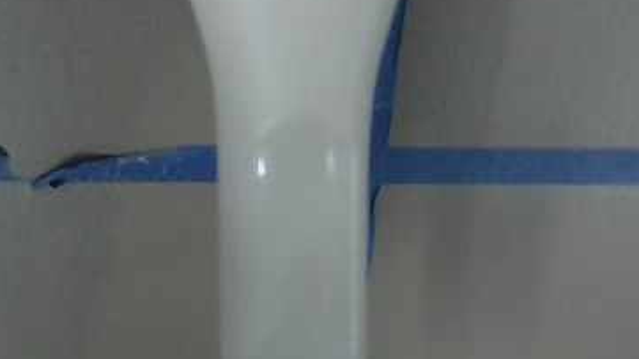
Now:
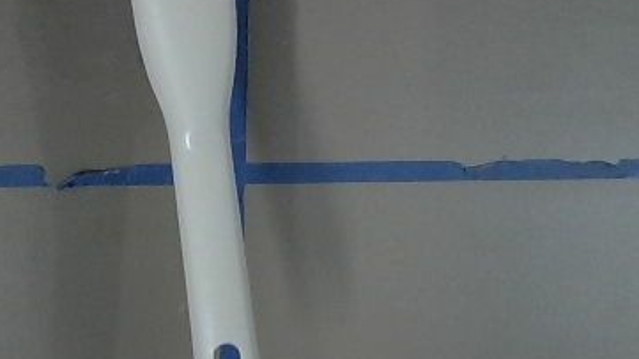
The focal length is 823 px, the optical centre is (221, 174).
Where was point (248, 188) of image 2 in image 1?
[385, 190]
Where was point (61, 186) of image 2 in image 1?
[38, 182]
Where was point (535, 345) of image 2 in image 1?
out of view
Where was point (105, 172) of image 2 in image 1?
[120, 159]
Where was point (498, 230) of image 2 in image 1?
out of view
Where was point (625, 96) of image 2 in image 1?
out of view
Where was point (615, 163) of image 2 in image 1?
out of view
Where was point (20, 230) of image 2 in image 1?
out of view
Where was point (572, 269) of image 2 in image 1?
out of view
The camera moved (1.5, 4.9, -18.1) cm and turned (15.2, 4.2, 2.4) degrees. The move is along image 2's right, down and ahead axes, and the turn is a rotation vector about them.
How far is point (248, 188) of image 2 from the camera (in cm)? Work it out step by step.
In image 1: (385, 190)
Lens distortion: small
Corrected for the turn = (385, 190) rotated by (-15.2, -4.2, -2.4) degrees = (333, 407)
Parallax in y = 407 - 188 = 219 px
Pixels from centre = 407 - 174 = 233 px
Depth = (focal length × move down - pixels from centre × move ahead) / parallax = (823 × 4.9 - 233 × (-18.1)) / 219 = (4032.7 - (-4217.3)) / 219 = 8250 / 219 = 37.7 cm
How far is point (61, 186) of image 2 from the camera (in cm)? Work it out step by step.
In image 1: (38, 182)
Lens distortion: small
Corrected for the turn = (38, 182) rotated by (-15.2, -4.2, -2.4) degrees = (-30, 418)
Parallax in y = 418 - 186 = 232 px
Pixels from centre = 418 - 174 = 244 px
Depth = (focal length × move down - pixels from centre × move ahead) / parallax = (823 × 4.9 - 244 × (-18.1)) / 232 = (4032.7 - (-4416.4)) / 232 = 8449.1 / 232 = 36.4 cm
